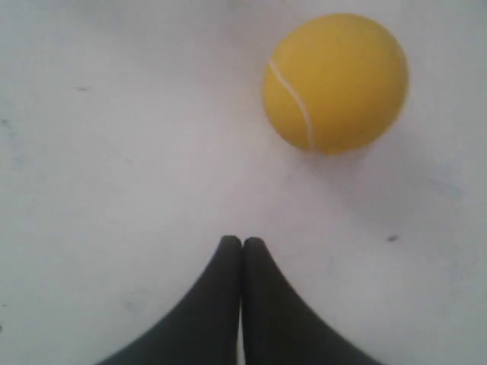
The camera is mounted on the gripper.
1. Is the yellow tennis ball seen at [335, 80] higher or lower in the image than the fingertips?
higher
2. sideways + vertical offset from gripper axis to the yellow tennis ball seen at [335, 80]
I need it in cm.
right 3.4, up 5.4
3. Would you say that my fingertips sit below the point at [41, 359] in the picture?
no
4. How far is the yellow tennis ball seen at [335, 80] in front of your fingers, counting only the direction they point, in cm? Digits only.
3.5
